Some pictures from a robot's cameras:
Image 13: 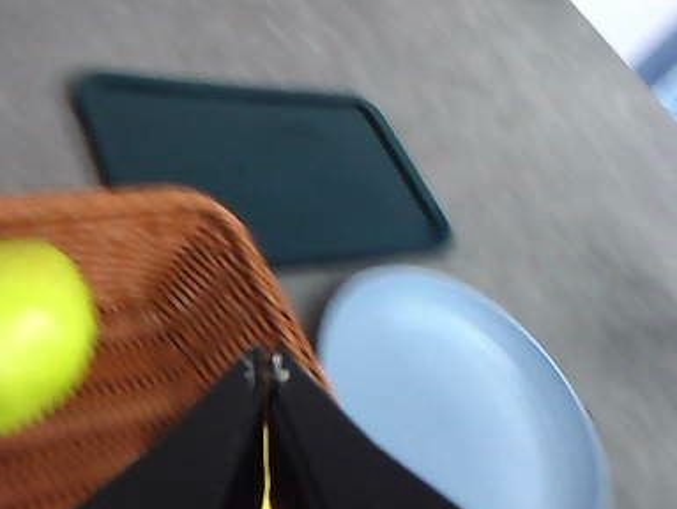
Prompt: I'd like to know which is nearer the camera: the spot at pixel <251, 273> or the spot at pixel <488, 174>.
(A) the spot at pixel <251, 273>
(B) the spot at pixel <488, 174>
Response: A

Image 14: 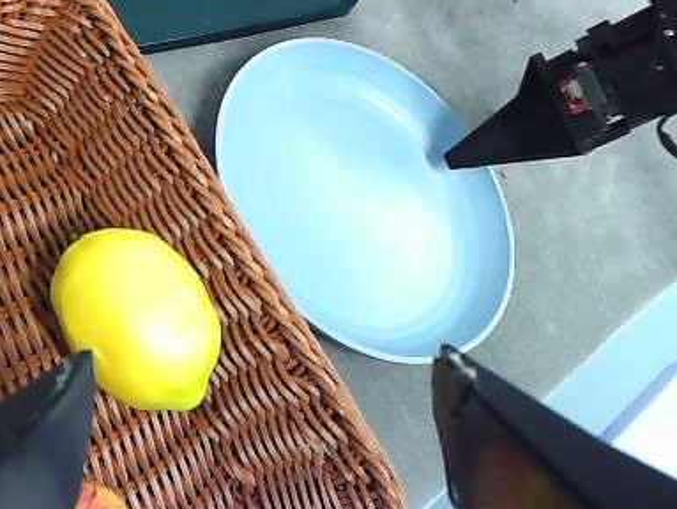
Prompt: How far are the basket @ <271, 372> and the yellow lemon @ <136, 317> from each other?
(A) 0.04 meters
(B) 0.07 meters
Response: B

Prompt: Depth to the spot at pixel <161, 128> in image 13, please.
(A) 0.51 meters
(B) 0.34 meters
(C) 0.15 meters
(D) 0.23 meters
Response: A

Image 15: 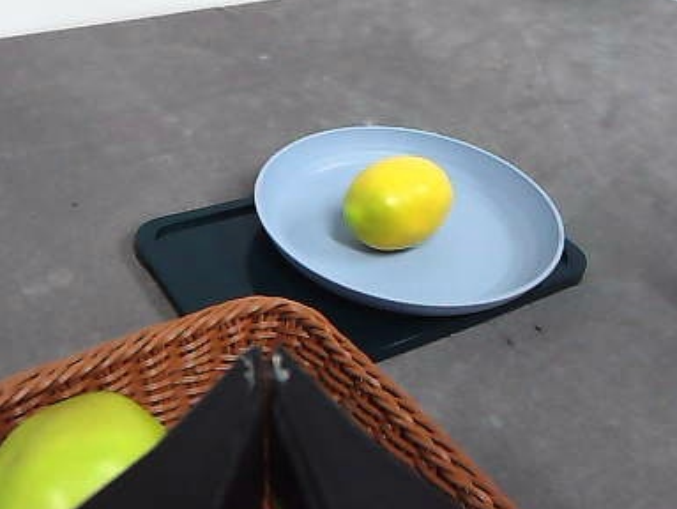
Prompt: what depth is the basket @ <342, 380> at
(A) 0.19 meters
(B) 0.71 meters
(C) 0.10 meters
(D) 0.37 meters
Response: D

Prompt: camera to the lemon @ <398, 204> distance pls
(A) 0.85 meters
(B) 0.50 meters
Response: B

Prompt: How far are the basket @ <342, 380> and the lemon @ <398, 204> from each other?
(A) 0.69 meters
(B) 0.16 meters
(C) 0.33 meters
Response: B

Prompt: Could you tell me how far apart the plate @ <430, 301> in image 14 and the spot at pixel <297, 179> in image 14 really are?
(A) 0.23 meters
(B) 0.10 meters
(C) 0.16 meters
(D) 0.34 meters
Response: B

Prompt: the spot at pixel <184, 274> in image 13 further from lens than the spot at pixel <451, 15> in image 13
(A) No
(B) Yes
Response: A

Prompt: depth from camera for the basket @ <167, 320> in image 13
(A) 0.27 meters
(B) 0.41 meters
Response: B

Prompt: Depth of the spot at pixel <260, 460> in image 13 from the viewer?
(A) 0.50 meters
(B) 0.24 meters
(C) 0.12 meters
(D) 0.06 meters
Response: C

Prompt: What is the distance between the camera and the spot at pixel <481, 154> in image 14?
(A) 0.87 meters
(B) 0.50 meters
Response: B

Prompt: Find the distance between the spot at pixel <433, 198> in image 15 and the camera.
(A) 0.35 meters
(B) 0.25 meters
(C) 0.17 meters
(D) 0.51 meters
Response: D

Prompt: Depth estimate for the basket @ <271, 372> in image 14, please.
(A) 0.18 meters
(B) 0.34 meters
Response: B

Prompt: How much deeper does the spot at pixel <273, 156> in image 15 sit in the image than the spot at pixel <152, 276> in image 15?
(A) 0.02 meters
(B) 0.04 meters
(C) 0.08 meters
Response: C

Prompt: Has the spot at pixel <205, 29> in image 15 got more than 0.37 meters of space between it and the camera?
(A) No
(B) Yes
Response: B

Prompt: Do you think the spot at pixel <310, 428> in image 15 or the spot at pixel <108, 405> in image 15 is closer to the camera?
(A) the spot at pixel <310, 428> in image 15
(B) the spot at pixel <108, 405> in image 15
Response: A

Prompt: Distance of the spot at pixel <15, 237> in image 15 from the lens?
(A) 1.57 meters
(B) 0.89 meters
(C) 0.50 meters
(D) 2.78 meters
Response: C

